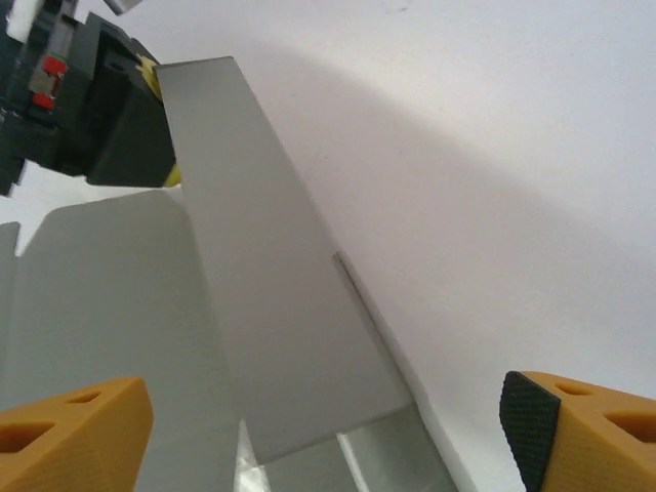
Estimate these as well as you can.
Could you estimate how far the paper box at 267,297 is from the fingertips of the gripper (cm)? Round it. Spell it out. Four centimetres
